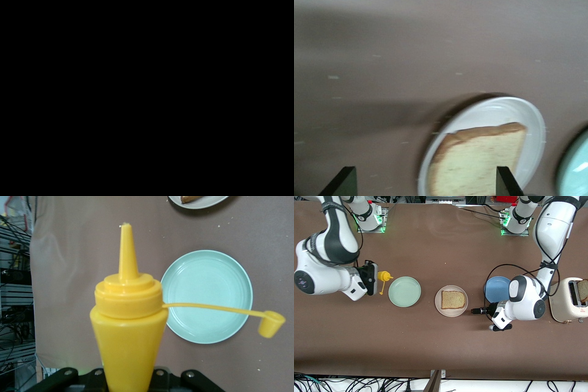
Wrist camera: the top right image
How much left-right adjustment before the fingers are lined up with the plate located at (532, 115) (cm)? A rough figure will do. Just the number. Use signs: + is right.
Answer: 14
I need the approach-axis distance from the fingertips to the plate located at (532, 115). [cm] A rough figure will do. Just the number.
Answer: 17
